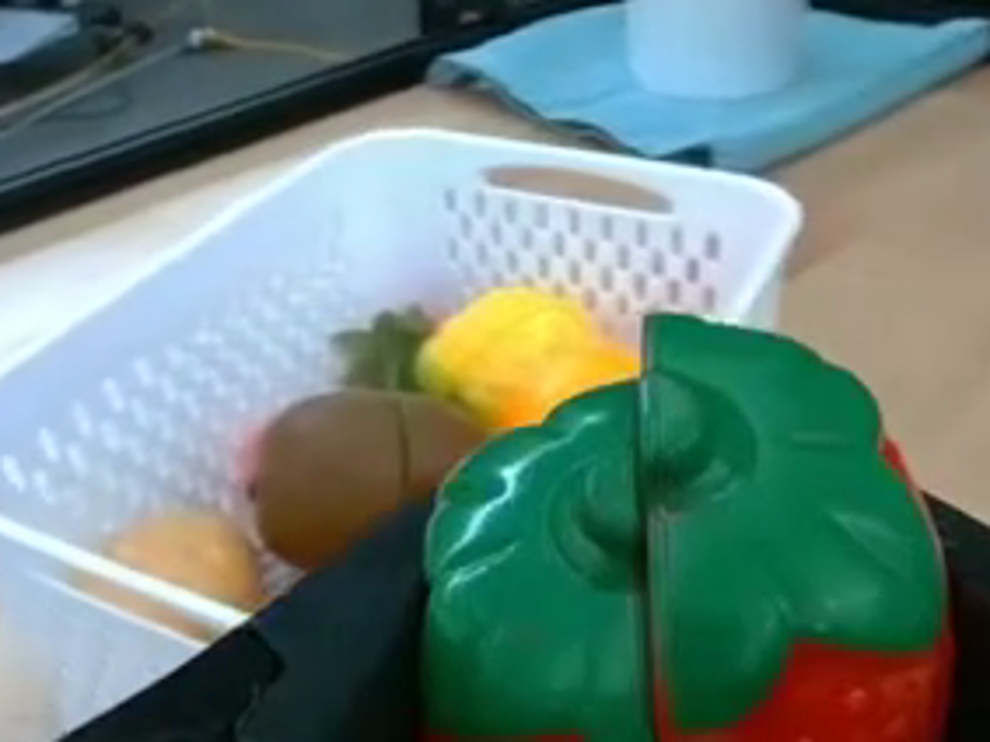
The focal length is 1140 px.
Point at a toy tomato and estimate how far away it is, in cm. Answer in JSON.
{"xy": [680, 628], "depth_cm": 7.4}
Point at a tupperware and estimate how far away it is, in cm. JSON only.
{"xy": [341, 355], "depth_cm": 35.3}
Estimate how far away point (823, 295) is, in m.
0.425
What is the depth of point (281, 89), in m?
0.587
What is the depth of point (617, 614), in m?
0.076
